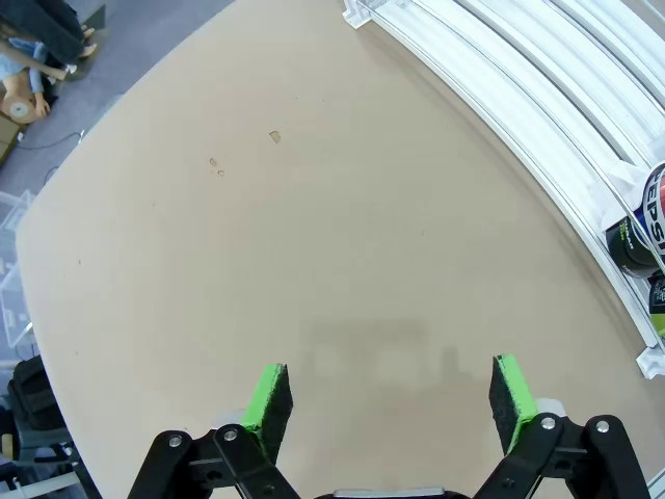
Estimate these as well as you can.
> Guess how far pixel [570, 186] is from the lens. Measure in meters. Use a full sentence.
Pixel [570, 186] lies at roughly 0.217 m from the camera.
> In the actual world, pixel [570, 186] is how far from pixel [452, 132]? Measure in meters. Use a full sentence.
The Euclidean distance from pixel [570, 186] to pixel [452, 132] measures 0.093 m.
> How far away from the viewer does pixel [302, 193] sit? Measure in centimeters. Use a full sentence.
Pixel [302, 193] is at a depth of 27.5 cm.
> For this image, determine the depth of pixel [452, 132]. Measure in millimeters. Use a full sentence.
The camera is separated from pixel [452, 132] by 252 mm.
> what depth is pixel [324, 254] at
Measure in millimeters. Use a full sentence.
Pixel [324, 254] lies at roughly 264 mm from the camera.
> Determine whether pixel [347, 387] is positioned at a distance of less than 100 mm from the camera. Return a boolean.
False
